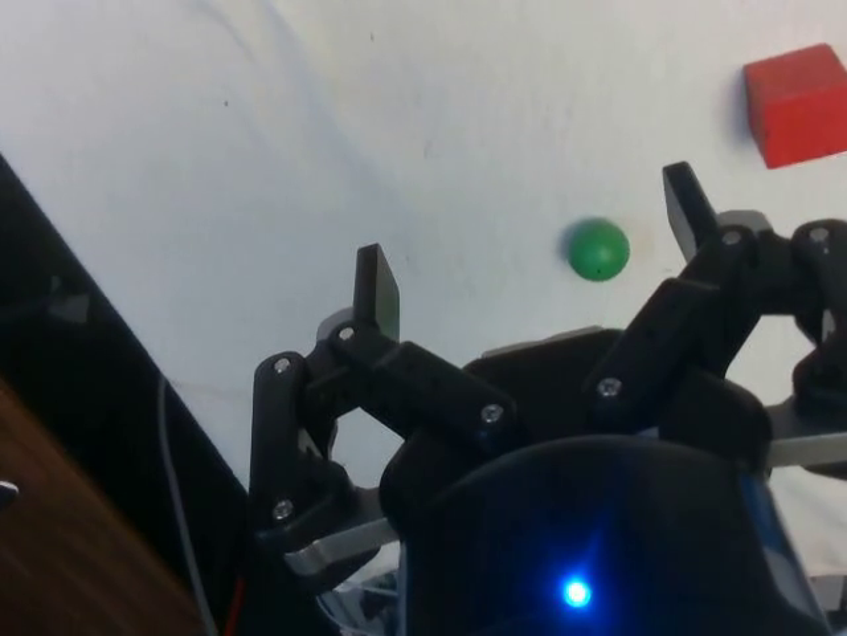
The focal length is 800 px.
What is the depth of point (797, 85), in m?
0.472
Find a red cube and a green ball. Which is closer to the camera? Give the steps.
Red cube: pixel (798, 102), depth ≈ 46.7 cm
Green ball: pixel (598, 249), depth ≈ 56.5 cm
Compare the depths: 46.7 < 56.5
Closer: red cube
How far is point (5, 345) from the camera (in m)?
1.813
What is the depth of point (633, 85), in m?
0.517
